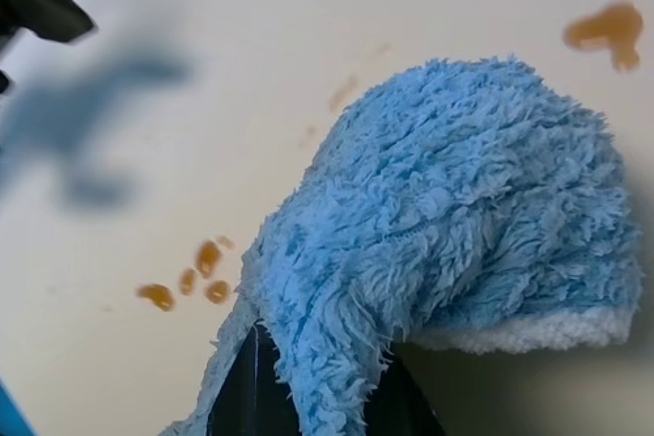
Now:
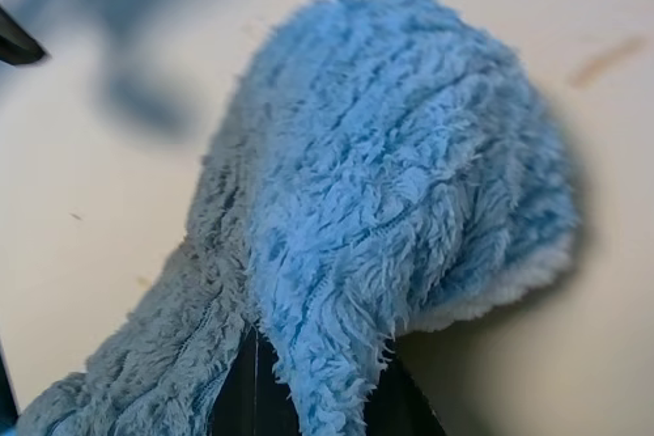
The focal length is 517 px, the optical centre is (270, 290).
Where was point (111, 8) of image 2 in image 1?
[55, 145]
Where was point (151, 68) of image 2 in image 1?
[91, 173]
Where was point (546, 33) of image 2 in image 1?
[323, 76]
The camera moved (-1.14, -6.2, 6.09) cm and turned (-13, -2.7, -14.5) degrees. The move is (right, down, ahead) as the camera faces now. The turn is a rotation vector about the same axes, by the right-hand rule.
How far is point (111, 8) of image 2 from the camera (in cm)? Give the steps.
Match in image 1: (55, 145)
Lens distortion: small
Without the rotation = (55, 145) rotated by (13, 2.7, 14.5) degrees = (124, -41)
Disparity in y = -41 − 8 = -49 px
Pixels from centre = -41 − 290 = -331 px
Depth = (focal length × move down − pixels from centre × move ahead) ÷ disparity = (517 × (-6.2) − (-331) × 6.09) ÷ (-49) = (-3205.4 − (-2015.79)) ÷ (-49) = -1189.61 ÷ (-49) = 24.3 cm
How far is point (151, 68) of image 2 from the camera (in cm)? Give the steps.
Match in image 1: (91, 173)
Lens distortion: small
Without the rotation = (91, 173) rotated by (13, 2.7, 14.5) degrees = (156, 2)
Disparity in y = 2 − 68 = -66 px
Pixels from centre = 2 − 290 = -288 px
Depth = (focal length × move down − pixels from centre × move ahead) ÷ disparity = (517 × (-6.2) − (-288) × 6.09) ÷ (-66) = (-3205.4 − (-1753.92)) ÷ (-66) = -1451.48 ÷ (-66) = 22.0 cm
